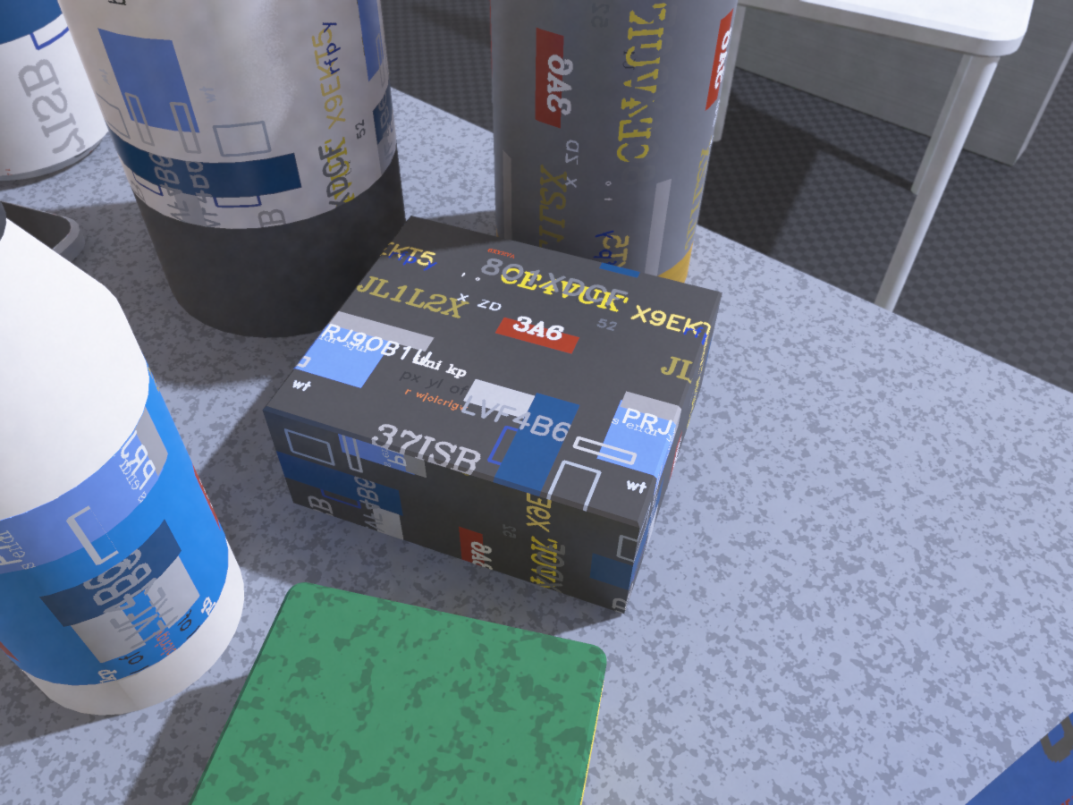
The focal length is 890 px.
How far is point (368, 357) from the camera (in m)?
0.207
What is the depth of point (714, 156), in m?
1.639
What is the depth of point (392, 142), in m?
0.254
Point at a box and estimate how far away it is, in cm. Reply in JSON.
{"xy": [500, 406], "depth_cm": 19.8}
